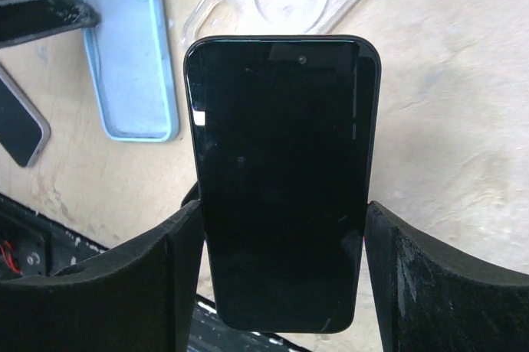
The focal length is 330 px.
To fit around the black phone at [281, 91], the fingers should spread 6.9 centimetres.
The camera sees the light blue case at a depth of 26.6 centimetres.
